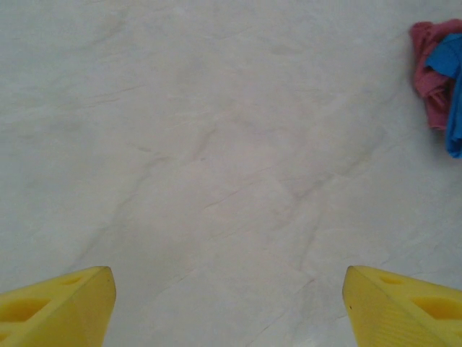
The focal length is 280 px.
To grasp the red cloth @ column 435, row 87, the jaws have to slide right.
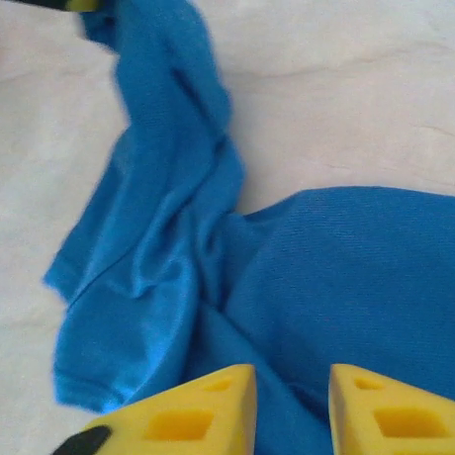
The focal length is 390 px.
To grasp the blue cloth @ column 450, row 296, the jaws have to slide right.
